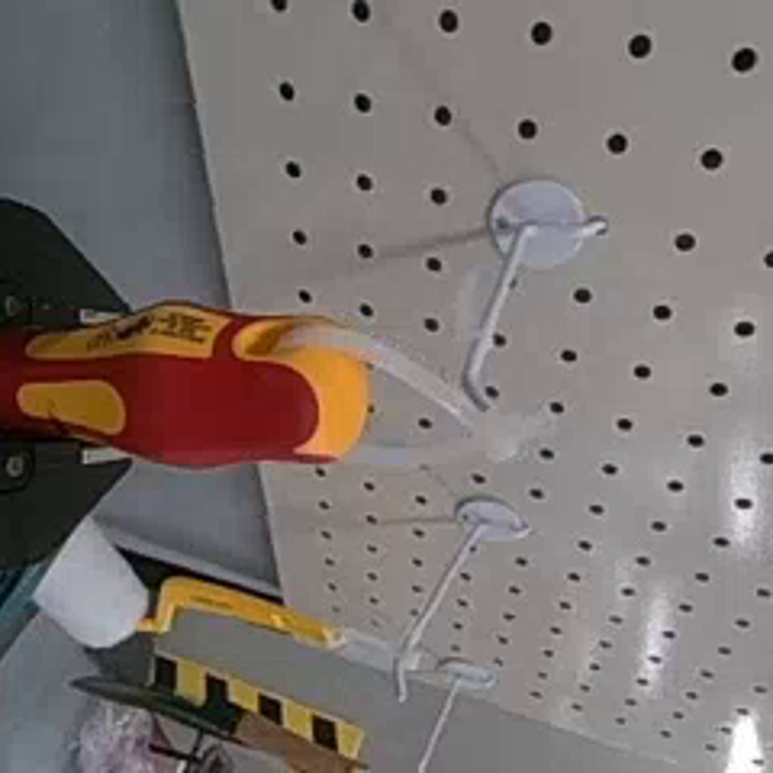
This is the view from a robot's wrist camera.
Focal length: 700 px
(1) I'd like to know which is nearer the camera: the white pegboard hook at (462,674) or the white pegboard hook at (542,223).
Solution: white pegboard hook at (542,223)
